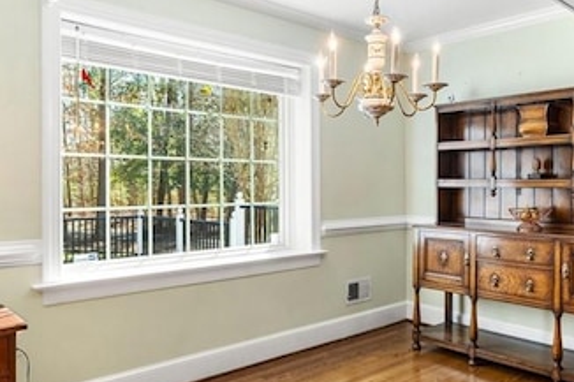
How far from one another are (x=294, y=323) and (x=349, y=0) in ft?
7.33

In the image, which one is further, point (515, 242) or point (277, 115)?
point (277, 115)

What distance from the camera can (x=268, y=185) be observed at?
389cm

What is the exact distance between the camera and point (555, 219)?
11.4ft

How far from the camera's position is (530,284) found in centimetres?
314

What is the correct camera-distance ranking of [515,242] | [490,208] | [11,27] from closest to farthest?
[11,27]
[515,242]
[490,208]

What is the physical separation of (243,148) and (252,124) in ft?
0.64

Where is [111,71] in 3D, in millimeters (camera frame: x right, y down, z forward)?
(-998, -685, 3154)

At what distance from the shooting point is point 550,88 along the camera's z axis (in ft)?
11.9

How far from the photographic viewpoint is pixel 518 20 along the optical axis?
3.74 m

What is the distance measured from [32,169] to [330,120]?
208 cm

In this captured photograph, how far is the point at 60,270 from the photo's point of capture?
2794mm

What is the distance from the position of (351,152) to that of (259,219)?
92 cm

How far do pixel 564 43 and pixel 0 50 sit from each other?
340 centimetres

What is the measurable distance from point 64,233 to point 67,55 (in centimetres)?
94

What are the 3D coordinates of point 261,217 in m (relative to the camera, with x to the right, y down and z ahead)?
(-0.17, 0.19, 3.84)

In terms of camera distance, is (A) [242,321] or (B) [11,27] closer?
(B) [11,27]

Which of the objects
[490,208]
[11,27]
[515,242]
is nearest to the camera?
[11,27]

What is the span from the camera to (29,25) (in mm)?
2708

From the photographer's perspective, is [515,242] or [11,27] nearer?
[11,27]

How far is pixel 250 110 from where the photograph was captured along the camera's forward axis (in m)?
3.79

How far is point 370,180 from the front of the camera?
169 inches

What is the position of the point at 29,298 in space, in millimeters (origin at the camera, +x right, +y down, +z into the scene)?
(-1250, 528, 2671)
